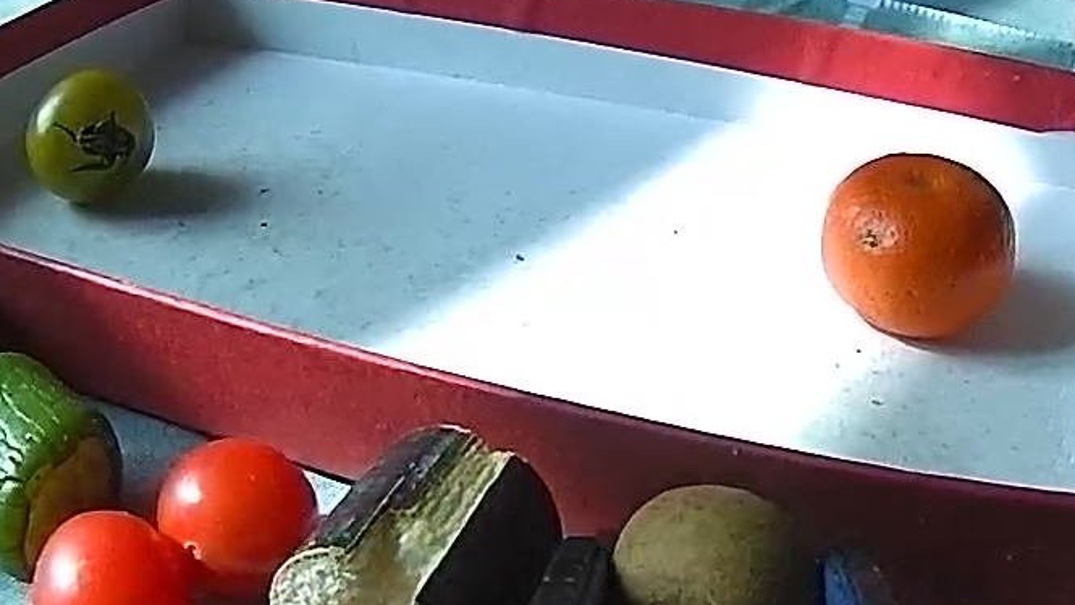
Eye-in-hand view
In this picture, how far from the camera is the green tomato? Use centimeters. Return JSON.
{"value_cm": 26.9}
For a two-finger grasp, how wide is the orange? Use centimeters. Return JSON.
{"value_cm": 4.2}
What's the depth to the red tray? Use centimeters. Return JSON.
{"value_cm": 18.6}
